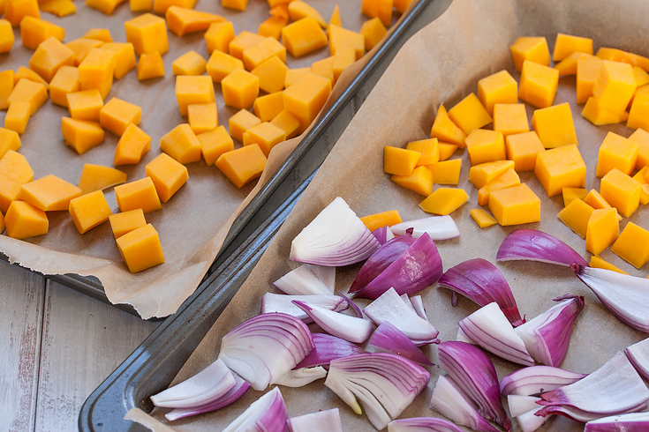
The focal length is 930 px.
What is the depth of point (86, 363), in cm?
49.3
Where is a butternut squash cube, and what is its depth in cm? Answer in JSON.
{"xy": [560, 169], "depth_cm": 51.3}
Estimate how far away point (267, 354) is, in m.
0.434
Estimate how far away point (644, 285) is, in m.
0.456
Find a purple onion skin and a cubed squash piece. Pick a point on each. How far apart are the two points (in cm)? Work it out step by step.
Purple onion skin: pixel (408, 271), depth ~ 46.7 cm
Cubed squash piece: pixel (49, 193), depth ~ 52.8 cm
Gap across the image ~ 20.2 cm
Depth gap = 52.8 - 46.7 = 6.1 cm
Total distance = sqrt(gap across the image**2 + depth gap**2) = sqrt(20.2**2 + 6.1**2) = 21.1 cm
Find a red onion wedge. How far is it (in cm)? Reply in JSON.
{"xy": [266, 347], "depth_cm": 43.5}
